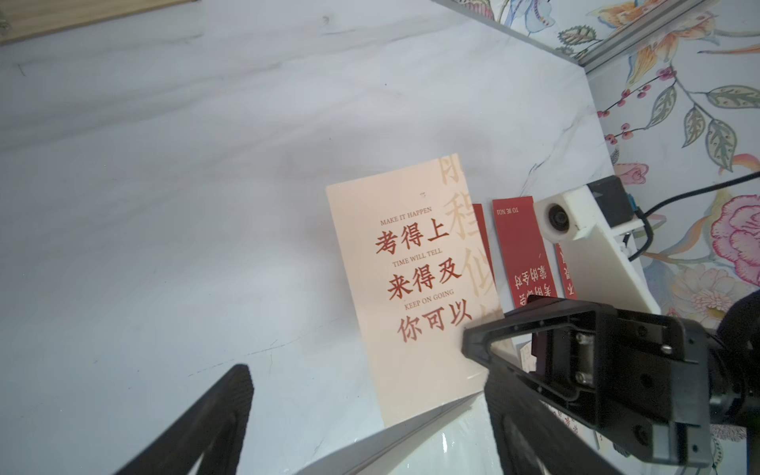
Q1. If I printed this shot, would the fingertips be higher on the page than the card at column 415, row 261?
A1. no

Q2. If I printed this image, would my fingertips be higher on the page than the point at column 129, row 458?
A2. yes

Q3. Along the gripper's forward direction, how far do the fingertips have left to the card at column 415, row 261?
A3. 0.079 meters

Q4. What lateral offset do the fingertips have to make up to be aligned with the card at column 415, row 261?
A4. right by 0.024 meters

